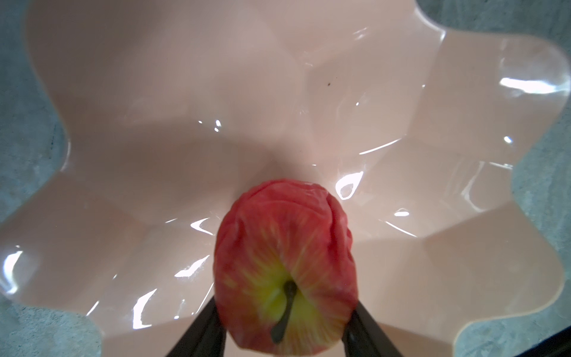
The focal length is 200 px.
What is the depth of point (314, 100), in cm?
10.8
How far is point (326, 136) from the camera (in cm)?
12.1
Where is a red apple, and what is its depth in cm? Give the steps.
Position in the image: (286, 274)
Opposite edges: (214, 270), (354, 264)
Apparent span = √((354 - 214)² + (270 - 264)²) = 140 px
Actual span ≈ 5.1 cm
Distance = focal length · actual span / apparent span = 200 · 5.1 / 140 = 7.3 cm
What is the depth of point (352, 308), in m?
0.073
